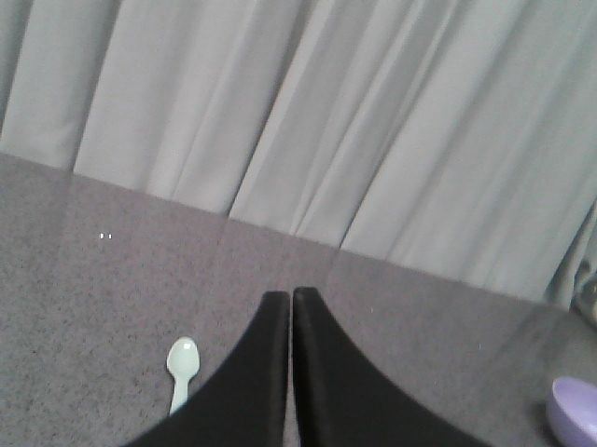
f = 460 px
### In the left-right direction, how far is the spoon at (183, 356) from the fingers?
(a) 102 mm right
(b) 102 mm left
b

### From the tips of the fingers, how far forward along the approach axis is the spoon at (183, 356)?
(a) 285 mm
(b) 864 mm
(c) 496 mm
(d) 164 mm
a

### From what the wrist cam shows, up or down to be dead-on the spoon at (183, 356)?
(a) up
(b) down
b

